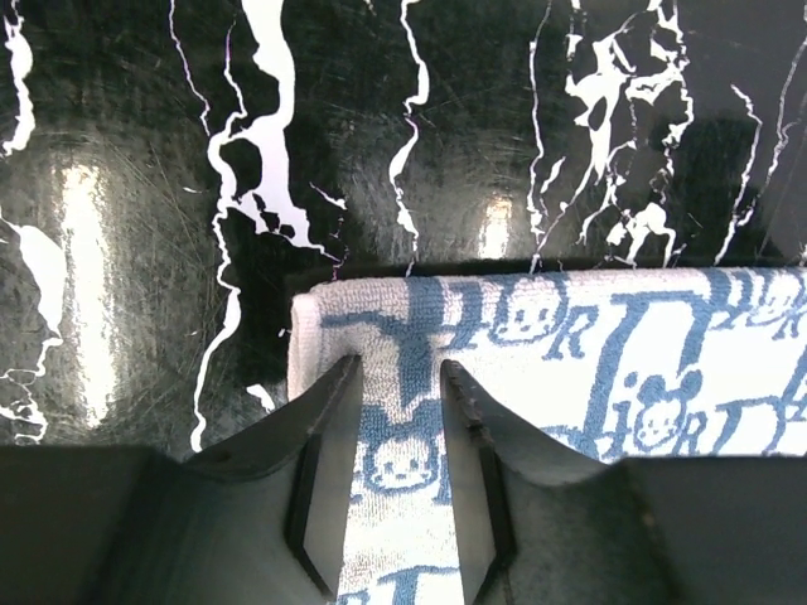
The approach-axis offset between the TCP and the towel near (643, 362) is 2 centimeters.
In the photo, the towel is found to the right of the gripper.
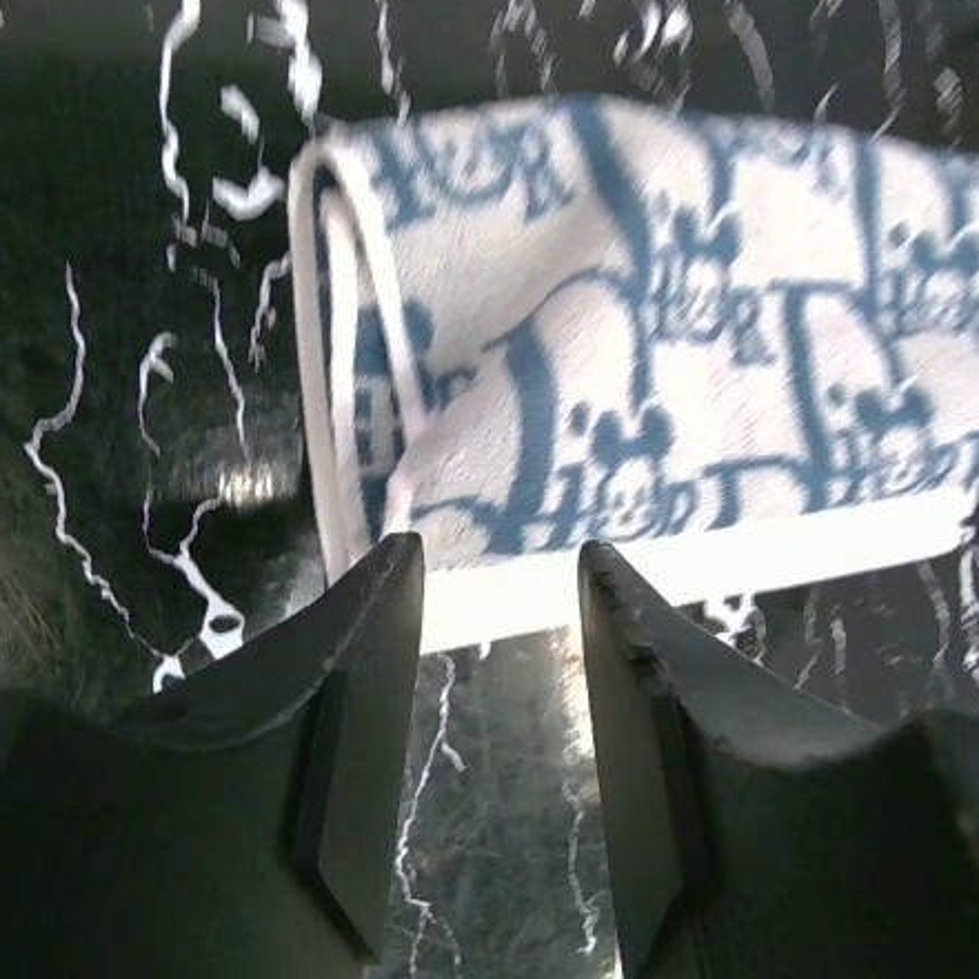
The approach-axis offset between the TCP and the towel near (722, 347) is 11 centimeters.
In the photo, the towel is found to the right of the gripper.
